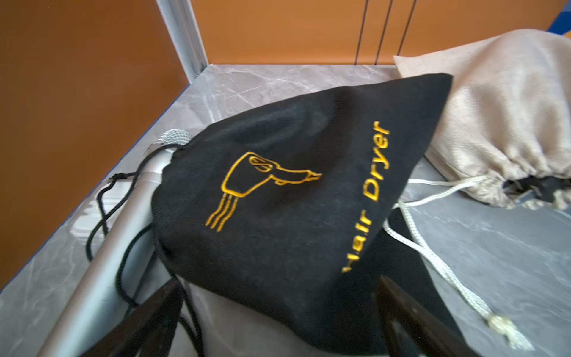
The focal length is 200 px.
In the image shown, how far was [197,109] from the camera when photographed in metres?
0.308

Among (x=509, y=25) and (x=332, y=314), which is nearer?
(x=332, y=314)

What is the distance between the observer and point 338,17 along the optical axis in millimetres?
352

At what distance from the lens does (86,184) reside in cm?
25.9

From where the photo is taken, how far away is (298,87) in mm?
325

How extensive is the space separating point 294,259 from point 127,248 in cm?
11.9

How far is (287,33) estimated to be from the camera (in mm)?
384

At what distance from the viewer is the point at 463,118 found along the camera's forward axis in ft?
0.581

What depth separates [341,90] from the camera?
0.531ft

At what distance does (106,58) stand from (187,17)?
0.183 m

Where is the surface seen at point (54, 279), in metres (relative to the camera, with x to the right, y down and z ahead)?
(-0.183, 0.079, 0.162)

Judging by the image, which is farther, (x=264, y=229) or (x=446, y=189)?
(x=446, y=189)

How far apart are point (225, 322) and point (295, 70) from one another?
0.363 metres

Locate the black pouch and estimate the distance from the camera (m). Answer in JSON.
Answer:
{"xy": [293, 201], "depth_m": 0.108}

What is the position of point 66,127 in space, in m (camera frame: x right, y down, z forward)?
(-0.254, -0.053, 0.238)

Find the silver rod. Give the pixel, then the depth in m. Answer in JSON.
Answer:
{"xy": [124, 231], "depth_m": 0.144}

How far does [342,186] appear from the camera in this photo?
0.361 ft

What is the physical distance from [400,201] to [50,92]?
1.235 feet

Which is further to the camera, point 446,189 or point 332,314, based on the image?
point 446,189
